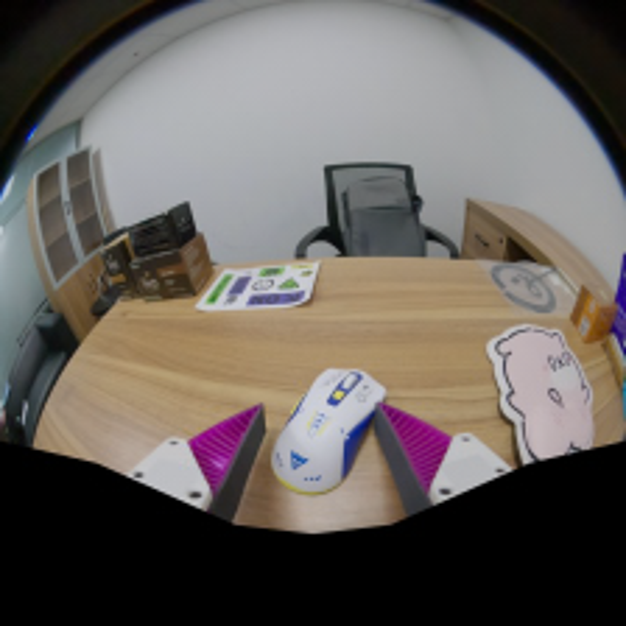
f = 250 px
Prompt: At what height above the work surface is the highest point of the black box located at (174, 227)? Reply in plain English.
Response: Its top is 15.4 centimeters up.

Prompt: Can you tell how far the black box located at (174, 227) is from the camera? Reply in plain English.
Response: Roughly 35.1 centimeters.

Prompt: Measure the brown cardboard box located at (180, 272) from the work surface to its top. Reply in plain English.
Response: Its top is 8.6 centimeters up.

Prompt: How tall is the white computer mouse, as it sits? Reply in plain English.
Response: Its top is 4.7 centimeters up.

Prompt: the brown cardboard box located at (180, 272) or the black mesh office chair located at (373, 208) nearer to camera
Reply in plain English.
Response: The brown cardboard box is nearer.

